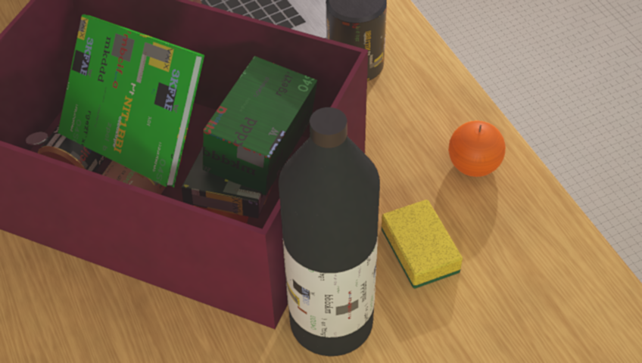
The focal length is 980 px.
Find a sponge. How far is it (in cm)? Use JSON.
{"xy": [421, 243], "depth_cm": 105.3}
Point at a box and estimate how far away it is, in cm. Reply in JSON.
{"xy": [258, 125], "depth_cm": 100.0}
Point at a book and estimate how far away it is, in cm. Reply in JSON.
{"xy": [130, 97], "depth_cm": 101.5}
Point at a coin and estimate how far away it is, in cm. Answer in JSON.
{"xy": [36, 138], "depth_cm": 111.9}
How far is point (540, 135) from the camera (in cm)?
197.9
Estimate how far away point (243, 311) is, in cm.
102.1
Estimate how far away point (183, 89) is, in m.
0.960
